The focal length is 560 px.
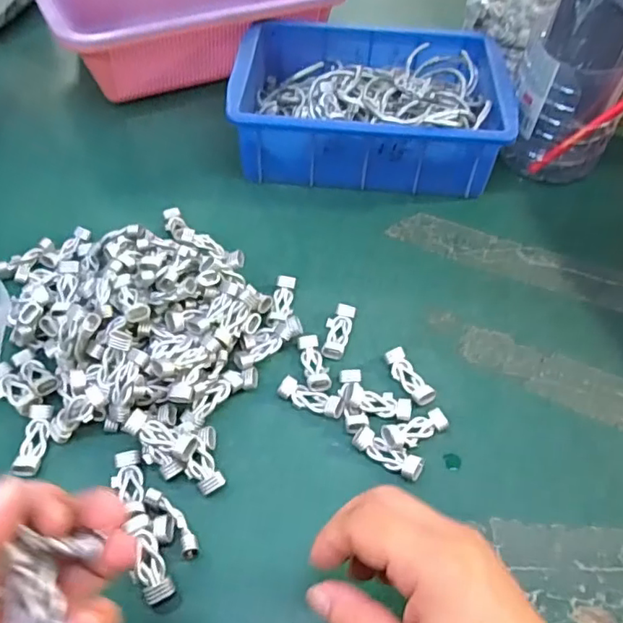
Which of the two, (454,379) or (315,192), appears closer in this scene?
(454,379)

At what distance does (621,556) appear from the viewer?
12.54 inches

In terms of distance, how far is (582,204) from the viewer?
513 mm

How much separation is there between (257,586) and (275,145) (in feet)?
1.12

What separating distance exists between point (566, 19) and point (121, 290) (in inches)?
16.48

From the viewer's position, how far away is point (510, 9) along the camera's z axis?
0.55m

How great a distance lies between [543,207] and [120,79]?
42.3 centimetres

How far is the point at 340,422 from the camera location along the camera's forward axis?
0.36 meters

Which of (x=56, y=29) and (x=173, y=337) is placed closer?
(x=173, y=337)

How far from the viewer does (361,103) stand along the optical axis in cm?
48.2

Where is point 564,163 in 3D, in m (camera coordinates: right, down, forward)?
(0.236, -0.138, 0.522)

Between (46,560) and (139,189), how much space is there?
0.35 m

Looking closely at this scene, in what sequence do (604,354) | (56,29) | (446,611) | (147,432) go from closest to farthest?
1. (446,611)
2. (147,432)
3. (604,354)
4. (56,29)

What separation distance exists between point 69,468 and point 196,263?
155 mm

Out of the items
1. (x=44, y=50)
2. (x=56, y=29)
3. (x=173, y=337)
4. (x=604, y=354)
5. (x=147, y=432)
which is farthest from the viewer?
(x=44, y=50)

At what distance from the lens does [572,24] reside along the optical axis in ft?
1.52

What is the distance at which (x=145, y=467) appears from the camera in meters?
0.34

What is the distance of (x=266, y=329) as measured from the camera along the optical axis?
1.329 feet

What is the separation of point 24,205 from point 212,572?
35.0cm

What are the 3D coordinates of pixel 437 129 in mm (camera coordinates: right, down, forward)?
(104, -150, 459)

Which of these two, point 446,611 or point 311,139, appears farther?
point 311,139

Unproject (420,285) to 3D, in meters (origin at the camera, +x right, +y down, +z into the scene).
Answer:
(0.086, -0.021, 0.442)

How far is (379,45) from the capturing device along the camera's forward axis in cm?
56.5
